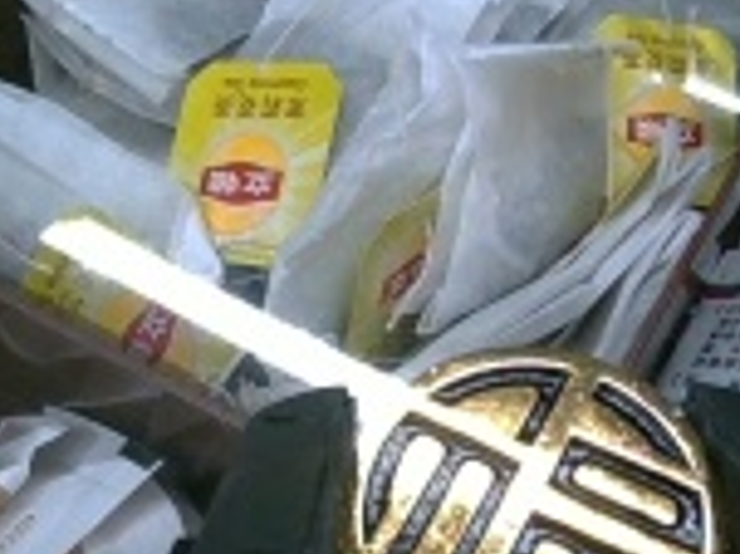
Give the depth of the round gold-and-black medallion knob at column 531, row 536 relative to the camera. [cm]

about 8.4 cm

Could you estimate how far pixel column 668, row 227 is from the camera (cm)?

about 14.3 cm

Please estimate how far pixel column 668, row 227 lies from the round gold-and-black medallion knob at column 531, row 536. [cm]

about 7.0 cm

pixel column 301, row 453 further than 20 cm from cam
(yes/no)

no

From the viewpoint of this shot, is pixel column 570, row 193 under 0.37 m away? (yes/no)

yes

